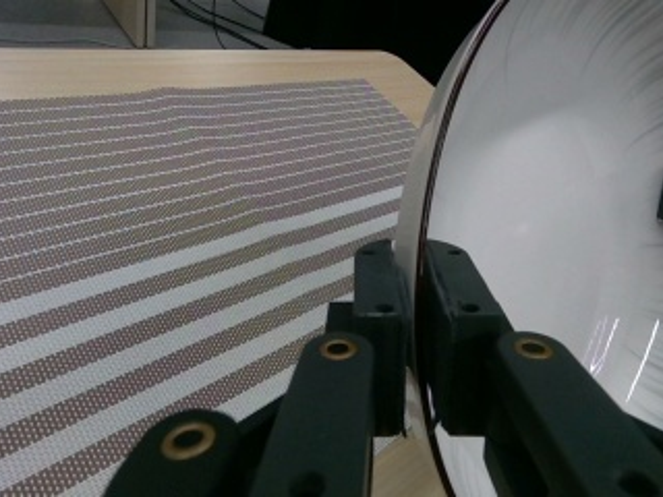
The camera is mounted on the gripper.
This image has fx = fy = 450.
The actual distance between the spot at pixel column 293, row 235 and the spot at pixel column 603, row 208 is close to 186 millimeters.
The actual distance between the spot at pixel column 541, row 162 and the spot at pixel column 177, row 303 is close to 188 millimeters.
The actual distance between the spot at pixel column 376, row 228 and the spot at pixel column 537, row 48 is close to 205 millimeters.
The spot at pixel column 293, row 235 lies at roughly 301 millimeters from the camera.
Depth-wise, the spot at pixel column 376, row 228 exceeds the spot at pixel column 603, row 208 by 154 millimeters.
